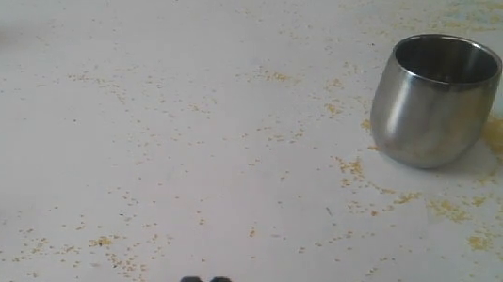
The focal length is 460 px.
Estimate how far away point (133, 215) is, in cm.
32.3
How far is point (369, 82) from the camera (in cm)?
43.1
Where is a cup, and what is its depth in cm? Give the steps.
Location: (437, 88)
Edge pixels: (409, 164), (457, 37)
Size in the image = sqrt((457 - 409)^2 + (164 - 37)^2) = 136 px
Physical size: about 9.3 cm
Distance = focal length * physical size / size in the image = 460 * 9.3 / 136 = 31.5 cm
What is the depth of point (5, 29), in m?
0.568
